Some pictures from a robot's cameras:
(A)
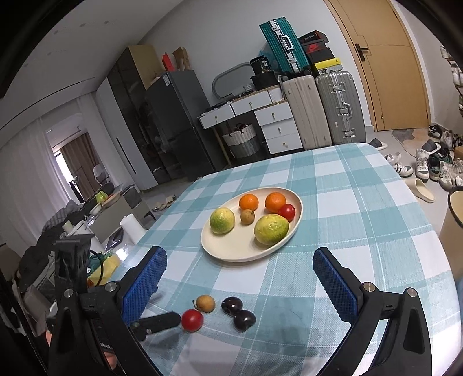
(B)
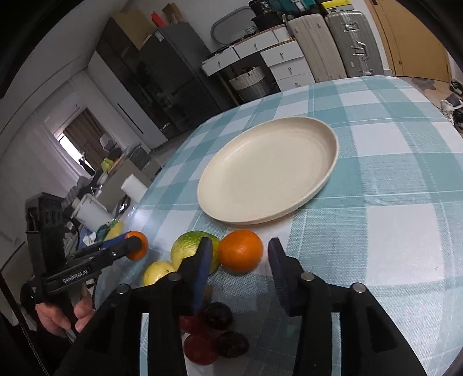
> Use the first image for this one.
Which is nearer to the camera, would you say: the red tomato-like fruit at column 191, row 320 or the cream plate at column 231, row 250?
The closer one is the red tomato-like fruit.
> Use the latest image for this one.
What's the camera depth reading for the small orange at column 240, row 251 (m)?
The depth is 0.14 m.
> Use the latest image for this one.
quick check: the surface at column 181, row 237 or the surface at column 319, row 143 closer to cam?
That would be the surface at column 181, row 237.
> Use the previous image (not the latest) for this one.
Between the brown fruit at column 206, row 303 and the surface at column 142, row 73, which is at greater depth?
The surface at column 142, row 73 is the farther one.
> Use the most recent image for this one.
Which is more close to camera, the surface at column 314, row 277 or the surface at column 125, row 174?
That would be the surface at column 314, row 277.
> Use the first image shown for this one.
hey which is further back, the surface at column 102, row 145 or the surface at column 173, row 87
Probably the surface at column 102, row 145.
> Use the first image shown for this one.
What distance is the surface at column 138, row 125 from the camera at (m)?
Roughly 2.60 m.
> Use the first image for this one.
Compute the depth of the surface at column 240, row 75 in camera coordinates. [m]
Roughly 2.03 m from the viewpoint.
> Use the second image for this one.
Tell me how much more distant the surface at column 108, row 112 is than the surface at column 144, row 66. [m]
0.74 m.
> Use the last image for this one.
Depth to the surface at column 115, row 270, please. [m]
It's 0.29 m away.
